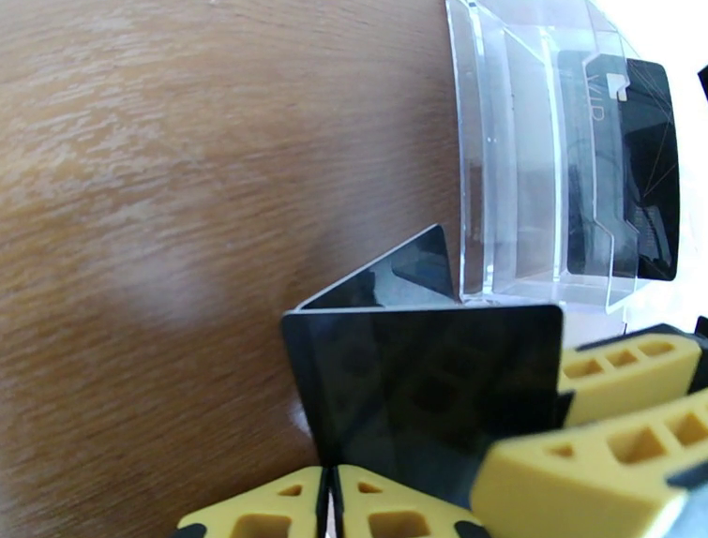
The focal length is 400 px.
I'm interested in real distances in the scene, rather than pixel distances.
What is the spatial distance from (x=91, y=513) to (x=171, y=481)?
0.019m

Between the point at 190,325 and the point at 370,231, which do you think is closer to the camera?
the point at 190,325

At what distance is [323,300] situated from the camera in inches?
3.11

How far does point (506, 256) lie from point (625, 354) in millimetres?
61

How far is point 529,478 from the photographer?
0.052 m

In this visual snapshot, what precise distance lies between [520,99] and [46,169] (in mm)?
142

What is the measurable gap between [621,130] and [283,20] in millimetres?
121

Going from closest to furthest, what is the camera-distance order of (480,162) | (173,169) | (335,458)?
(173,169)
(335,458)
(480,162)

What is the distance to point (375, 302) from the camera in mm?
89

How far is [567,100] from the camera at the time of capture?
119 millimetres

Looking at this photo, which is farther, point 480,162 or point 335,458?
point 480,162

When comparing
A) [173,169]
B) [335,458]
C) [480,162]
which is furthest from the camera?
[480,162]

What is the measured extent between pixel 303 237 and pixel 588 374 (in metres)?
0.075

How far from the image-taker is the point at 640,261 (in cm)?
11.7

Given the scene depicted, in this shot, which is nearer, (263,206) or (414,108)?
(263,206)

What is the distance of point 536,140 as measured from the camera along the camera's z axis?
128 millimetres

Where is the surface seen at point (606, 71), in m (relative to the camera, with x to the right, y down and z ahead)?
(0.096, -0.074, 0.108)

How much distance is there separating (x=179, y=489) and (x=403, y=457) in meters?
0.047

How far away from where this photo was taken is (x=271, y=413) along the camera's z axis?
74mm

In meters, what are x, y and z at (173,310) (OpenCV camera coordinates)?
(-0.029, 0.007, 0.059)

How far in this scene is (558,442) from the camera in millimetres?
57

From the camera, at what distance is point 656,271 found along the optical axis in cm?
11.4

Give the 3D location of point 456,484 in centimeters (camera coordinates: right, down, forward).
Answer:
(2.3, 4.7, 7.5)
